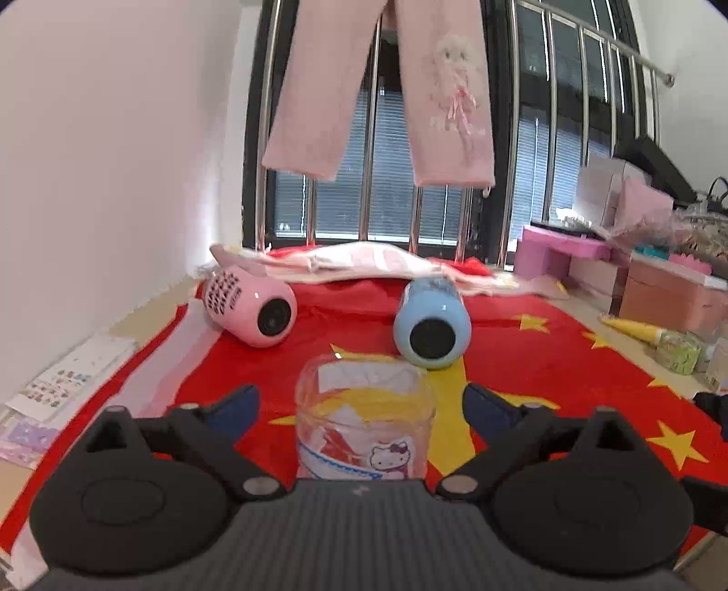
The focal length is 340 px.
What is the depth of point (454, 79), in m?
0.638
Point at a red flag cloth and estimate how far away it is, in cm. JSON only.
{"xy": [529, 352], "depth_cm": 40.0}
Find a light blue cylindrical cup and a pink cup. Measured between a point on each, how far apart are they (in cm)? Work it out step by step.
Light blue cylindrical cup: pixel (433, 329), depth ≈ 33.1 cm
Pink cup: pixel (259, 308), depth ≈ 34.8 cm
Offset across the image ≈ 18.1 cm
Depth offset = 34.8 - 33.1 = 1.7 cm
Total distance = √(offset across the image² + depth offset²) = √(18.1² + 1.7²) = 18.2 cm
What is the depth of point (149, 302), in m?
0.504
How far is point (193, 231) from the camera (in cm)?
69.4
